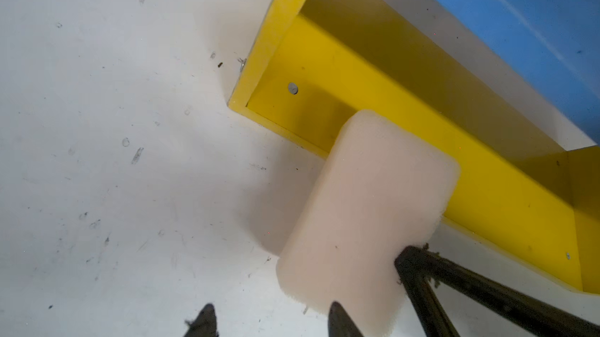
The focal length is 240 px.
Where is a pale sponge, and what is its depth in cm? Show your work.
Position in the image: (385, 185)
Edges: (325, 313), (412, 134)
Apparent size = √((412 − 325)² + (313 − 134)²) = 199 px
Physical size ≈ 11.1 cm
Depth = focal length × physical size ÷ apparent size = 240 × 11.1 ÷ 199 = 13.4 cm
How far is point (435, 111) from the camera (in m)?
0.26
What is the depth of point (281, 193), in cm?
19.4
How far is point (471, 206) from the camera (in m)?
0.26
